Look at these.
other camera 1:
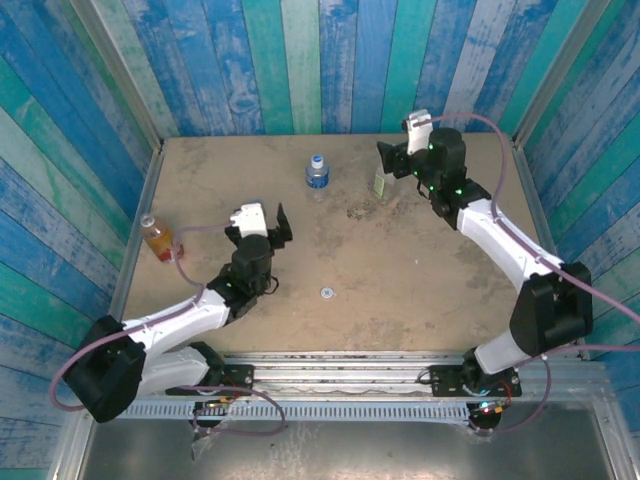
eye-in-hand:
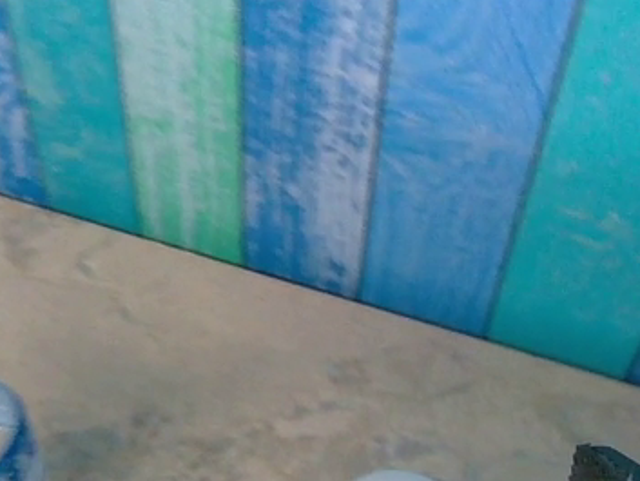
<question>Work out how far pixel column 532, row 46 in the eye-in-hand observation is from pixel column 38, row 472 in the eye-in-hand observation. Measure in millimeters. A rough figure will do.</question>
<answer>325 mm.</answer>
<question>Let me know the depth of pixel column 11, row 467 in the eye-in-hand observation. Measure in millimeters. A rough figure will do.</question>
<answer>288 mm.</answer>
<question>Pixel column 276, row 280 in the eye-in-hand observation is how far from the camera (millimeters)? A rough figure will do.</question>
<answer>528 mm.</answer>
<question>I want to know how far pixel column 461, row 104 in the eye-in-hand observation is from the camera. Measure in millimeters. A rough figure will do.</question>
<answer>417 mm.</answer>
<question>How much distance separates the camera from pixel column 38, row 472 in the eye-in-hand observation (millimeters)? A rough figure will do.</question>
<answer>318 mm.</answer>
